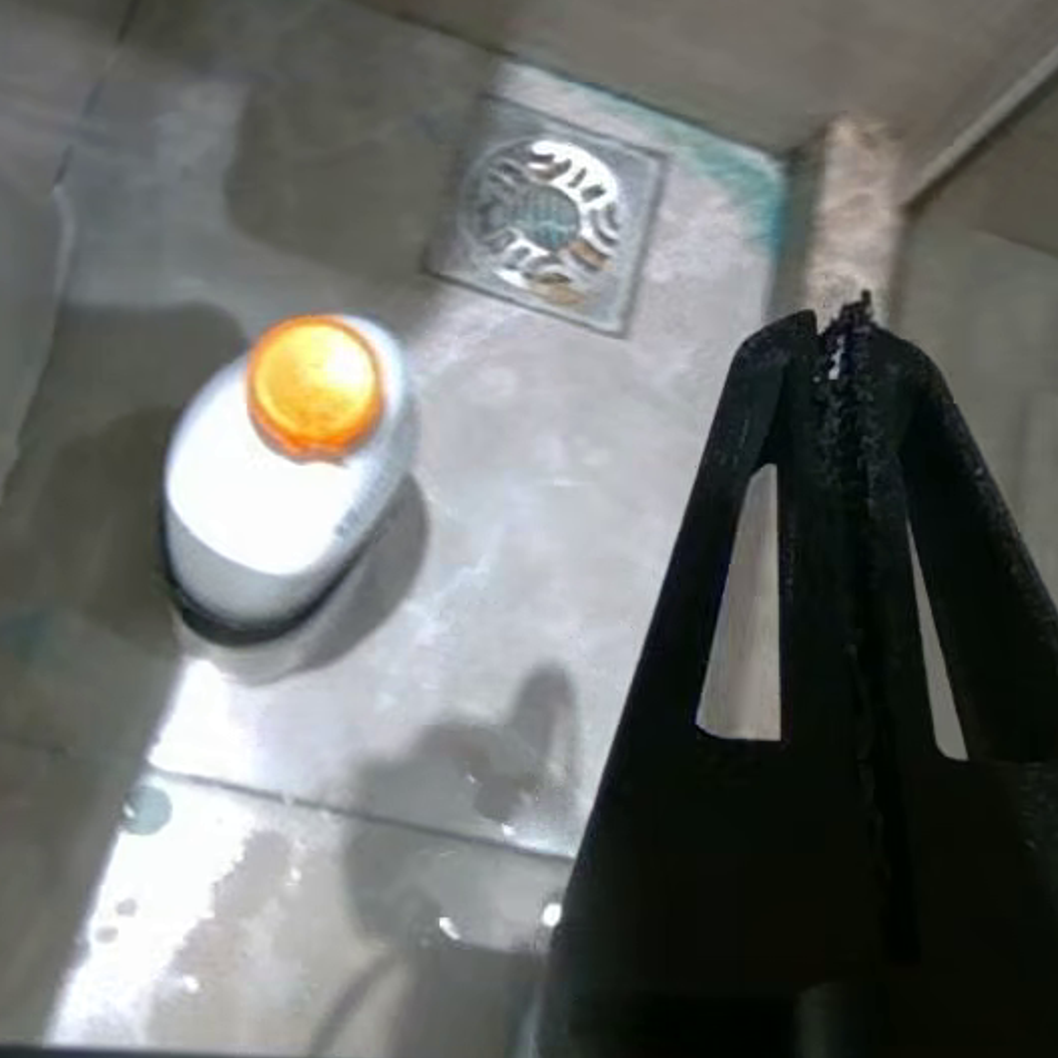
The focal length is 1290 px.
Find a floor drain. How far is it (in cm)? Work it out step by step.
Position in the image: (559, 185)
Edge pixels: (459, 184), (644, 246)
Size in pixels = √((644 − 459)² + (246 − 184)²) = 195 px
Actual size ≈ 9.6 cm
Distance = focal length × actual size / size in pixels = 1290 × 9.6 / 195 = 63.5 cm
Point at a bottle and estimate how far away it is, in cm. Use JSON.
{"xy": [300, 426], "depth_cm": 29.1}
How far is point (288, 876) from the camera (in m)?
0.51
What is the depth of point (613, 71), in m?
0.62
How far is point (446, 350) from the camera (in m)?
0.60
